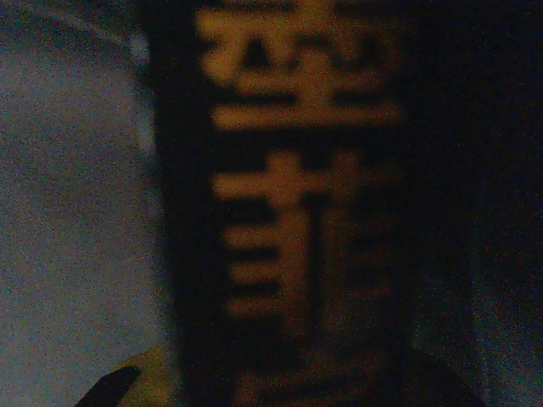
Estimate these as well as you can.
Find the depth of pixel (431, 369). It's roughly 6.0 centimeters from the lens.
